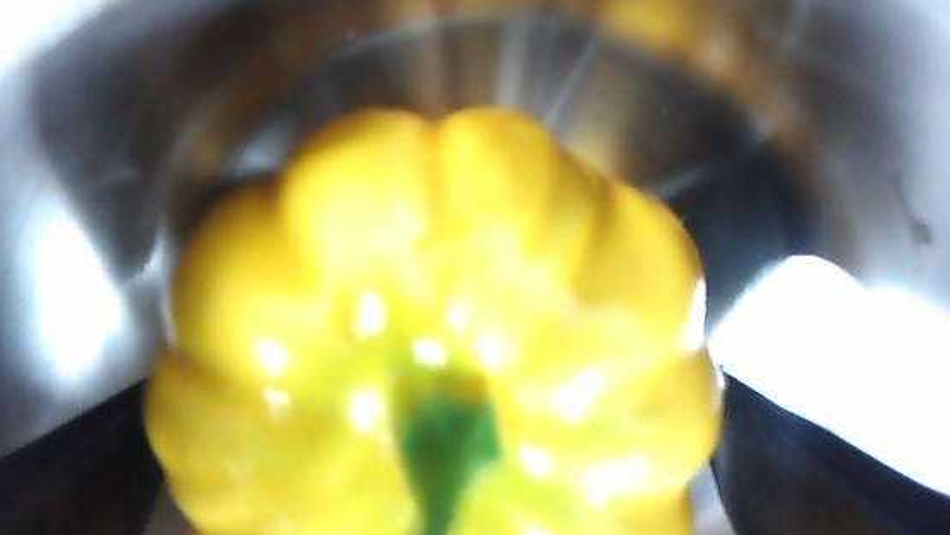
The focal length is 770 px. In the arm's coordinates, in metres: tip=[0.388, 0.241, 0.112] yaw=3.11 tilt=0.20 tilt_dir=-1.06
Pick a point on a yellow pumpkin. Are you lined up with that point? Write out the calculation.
Yellow pumpkin: pixel (441, 316)
Where the gripper would land: (443, 395)
Error right in the image ≈ 0.002 m
Error up in the image ≈ 0.025 m
Image right, in the arm's axes = (cos(yaw), sin(yaw)) = (cos(3.11), sin(3.11)) = (-1.000, 0.032)
Image up, in the arm's axes = (-sin(yaw), cos(yaw)) = (-0.032, -1.000)
Move = error right × image right + error up × image up = 0.002 × (-1.000, 0.032) + 0.025 × (-0.032, -1.000) = (-0.003, -0.025) m
Target = tip + move = (0.388, 0.241) + (-0.003, -0.025) = (0.385, 0.216) m
Length of the move = √((-0.003)² + (-0.025)²) = 0.025 m
Lined up (within 0.02 m)? 0.025 ≥ 0.02, so no
